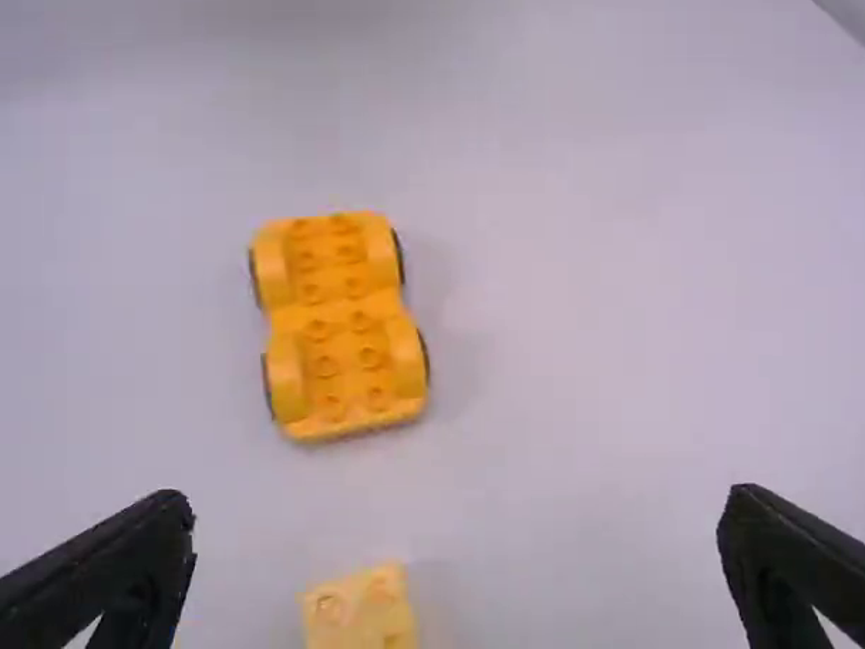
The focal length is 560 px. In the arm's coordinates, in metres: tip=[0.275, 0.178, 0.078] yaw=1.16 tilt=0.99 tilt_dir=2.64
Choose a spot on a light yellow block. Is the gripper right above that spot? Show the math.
Light yellow block: pixel (362, 611)
Where the gripper would land: (414, 580)
Offset right in the image ≈ -0.017 m
Offset up in the image ≈ -0.011 m
Image right, in the arm's axes = (cos(yaw), sin(yaw)) = (cos(1.16), sin(1.16)) = (0.399, 0.917)
Image up, in the arm's axes = (-sin(yaw), cos(yaw)) = (-0.917, 0.399)
Move = offset right × image right + offset up × image up = -0.017 × (0.399, 0.917) + (-0.011) × (-0.917, 0.399) = (0.003, -0.020) m
Goal = tip + move = (0.275, 0.178) + (0.003, -0.020) = (0.278, 0.158) m
Length of the move = √(0.003² + (-0.020)²) = 0.02022 m
Lined up (within 0.02 m)? 0.02022 ≥ 0.02, so no
